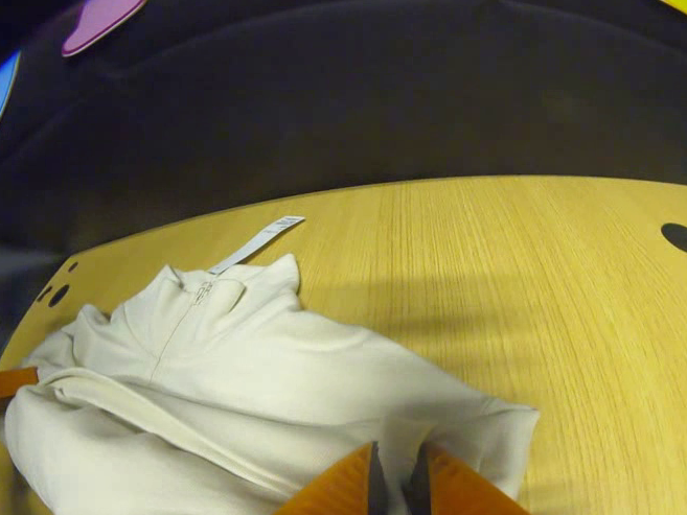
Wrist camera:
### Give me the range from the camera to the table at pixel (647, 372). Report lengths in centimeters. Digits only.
12.1

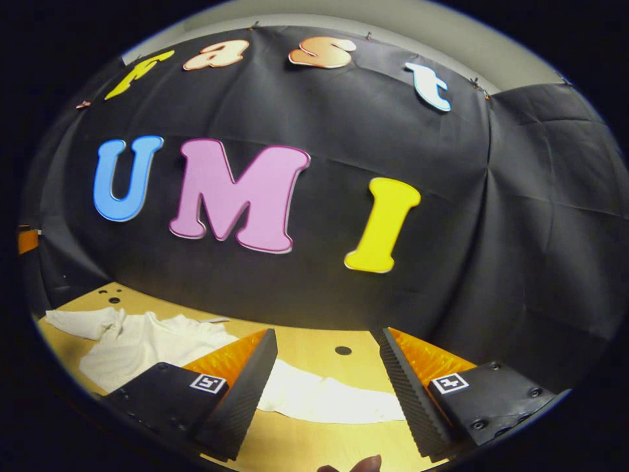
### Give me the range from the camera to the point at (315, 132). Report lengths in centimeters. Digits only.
49.0

